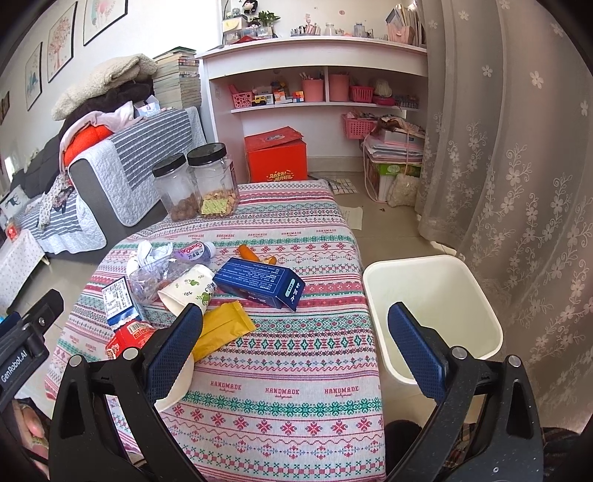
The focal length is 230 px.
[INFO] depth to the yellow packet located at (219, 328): 291 millimeters
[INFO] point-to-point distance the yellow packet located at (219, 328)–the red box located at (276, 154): 802 millimeters
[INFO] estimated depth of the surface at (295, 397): 225 millimeters
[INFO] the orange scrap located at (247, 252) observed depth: 401 millimeters
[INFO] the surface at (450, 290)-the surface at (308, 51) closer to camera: the surface at (450, 290)
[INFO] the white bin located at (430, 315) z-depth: 435 millimeters
